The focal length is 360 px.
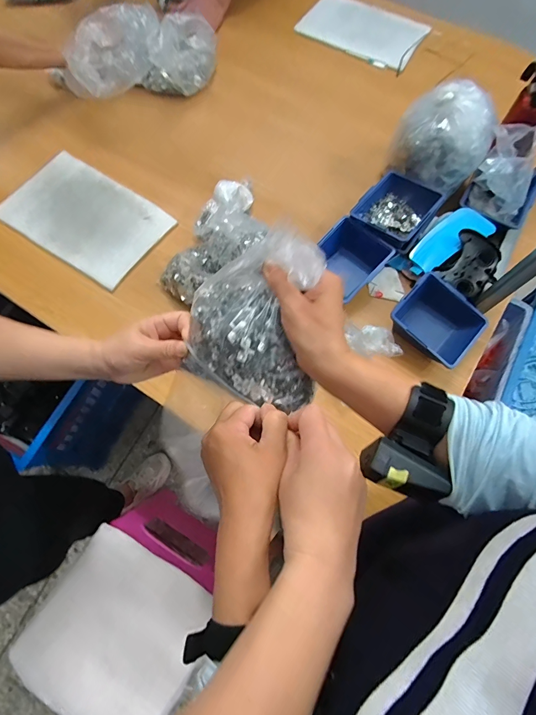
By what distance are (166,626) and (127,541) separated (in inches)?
7.09

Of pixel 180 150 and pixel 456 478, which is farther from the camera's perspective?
pixel 180 150

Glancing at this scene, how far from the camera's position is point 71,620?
0.739 metres

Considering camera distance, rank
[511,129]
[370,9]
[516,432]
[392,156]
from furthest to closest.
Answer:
1. [370,9]
2. [392,156]
3. [511,129]
4. [516,432]

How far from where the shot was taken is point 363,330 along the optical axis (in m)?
0.554

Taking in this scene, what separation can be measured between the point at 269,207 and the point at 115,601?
87.7cm

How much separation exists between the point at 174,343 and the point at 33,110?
836 mm

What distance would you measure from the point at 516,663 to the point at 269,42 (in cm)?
116.5

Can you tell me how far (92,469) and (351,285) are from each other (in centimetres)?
108.1

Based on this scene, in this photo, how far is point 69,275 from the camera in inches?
28.02

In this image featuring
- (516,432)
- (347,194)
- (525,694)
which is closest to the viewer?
(525,694)

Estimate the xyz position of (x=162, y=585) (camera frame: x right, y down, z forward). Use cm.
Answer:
(-21.5, 46.6, 74.2)

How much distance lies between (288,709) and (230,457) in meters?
0.150

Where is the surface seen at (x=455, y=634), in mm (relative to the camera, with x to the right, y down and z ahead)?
(102, 150, 198)

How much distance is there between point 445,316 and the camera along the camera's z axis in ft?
2.185

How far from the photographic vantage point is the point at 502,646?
7.00 inches

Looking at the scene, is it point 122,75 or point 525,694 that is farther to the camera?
point 122,75

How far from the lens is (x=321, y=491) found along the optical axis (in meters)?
0.258

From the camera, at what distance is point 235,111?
2.870 feet

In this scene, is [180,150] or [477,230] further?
[180,150]

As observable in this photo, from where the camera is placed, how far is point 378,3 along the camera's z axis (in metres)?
0.942

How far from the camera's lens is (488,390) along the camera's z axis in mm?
997

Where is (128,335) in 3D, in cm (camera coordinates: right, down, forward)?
(-15.7, -2.4, 40.8)
